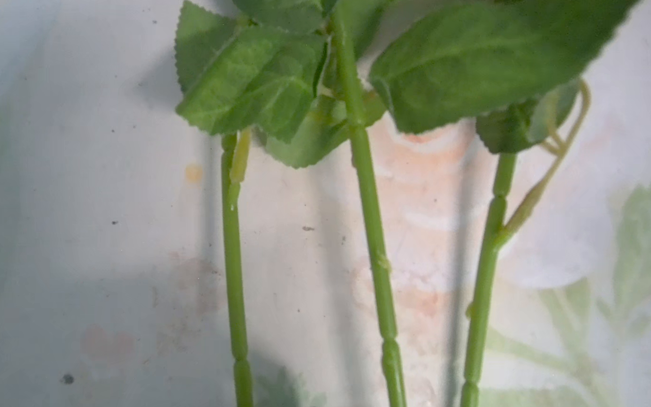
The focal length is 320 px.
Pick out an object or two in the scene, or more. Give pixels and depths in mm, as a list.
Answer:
- flowered tablecloth (44, 225): 84 mm

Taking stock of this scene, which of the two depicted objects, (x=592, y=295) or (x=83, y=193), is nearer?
(x=83, y=193)

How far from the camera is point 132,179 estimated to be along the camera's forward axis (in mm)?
93

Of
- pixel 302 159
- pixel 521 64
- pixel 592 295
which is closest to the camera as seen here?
pixel 521 64

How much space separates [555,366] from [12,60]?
20.2 centimetres

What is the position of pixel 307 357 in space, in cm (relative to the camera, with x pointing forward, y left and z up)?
(9.8, 0.6, -4.6)

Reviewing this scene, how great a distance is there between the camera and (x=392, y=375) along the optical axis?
103 millimetres

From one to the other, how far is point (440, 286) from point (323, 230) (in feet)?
0.141

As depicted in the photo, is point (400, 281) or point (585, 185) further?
point (585, 185)

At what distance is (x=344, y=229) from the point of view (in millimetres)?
108

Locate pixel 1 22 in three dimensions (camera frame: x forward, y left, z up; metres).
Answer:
(0.090, 0.104, 0.055)

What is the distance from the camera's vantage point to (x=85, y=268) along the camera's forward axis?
0.085 m

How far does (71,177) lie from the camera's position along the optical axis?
3.47 inches

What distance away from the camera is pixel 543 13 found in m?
0.080

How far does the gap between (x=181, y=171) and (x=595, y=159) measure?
0.145 meters

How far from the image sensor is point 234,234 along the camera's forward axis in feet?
0.321

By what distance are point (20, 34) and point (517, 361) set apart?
0.628 feet

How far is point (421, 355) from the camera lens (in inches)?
4.24
